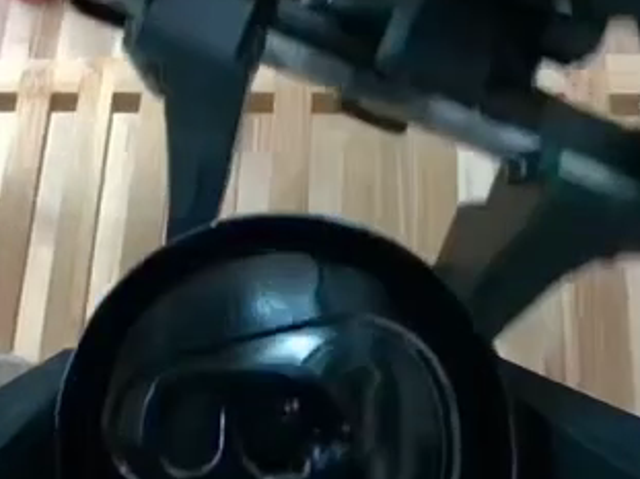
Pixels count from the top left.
Pixel (354, 175) lies at roughly 25.8 cm from the camera.
Pixel (210, 124) has a depth from the camera of 14.4 cm.
Between pixel (359, 146) and pixel (212, 461), the more distant from the lens is pixel (359, 146).
The distance between the lens and pixel (354, 389) is 8.4 cm.
Along the optical axis, pixel (566, 79) is offset behind pixel (461, 3) by 12.8 cm.
